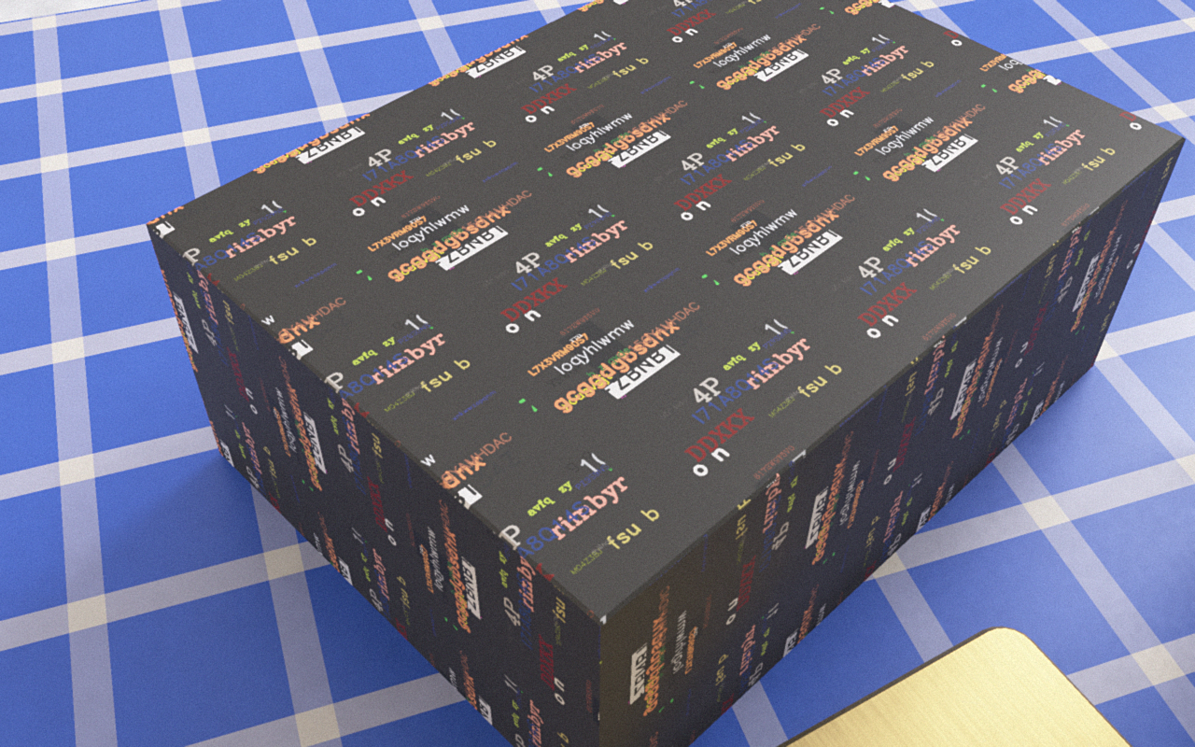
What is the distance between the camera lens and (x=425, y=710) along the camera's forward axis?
0.332m

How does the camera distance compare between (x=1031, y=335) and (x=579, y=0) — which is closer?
(x=1031, y=335)

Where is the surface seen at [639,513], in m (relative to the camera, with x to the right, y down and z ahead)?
(0.009, 0.029, 0.261)

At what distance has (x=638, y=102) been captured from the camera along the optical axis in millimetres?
364

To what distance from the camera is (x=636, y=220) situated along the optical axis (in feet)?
1.072

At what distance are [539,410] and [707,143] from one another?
0.109 m

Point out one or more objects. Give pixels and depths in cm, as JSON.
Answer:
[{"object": "box", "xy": [656, 334], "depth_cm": 29.8}]

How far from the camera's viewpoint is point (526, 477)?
0.268 meters

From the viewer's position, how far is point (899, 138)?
35.2cm

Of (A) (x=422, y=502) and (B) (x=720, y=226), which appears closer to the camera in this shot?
(A) (x=422, y=502)

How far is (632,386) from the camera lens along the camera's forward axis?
286mm

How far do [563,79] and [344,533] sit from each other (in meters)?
0.145

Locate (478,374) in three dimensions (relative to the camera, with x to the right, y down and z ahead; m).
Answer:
(-0.027, 0.000, 0.288)

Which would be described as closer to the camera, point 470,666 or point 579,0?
point 470,666

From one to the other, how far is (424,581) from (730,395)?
88 millimetres

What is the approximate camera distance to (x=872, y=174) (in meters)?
0.341

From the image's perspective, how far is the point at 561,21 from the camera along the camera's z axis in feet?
1.293

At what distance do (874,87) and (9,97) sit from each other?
36.0 centimetres
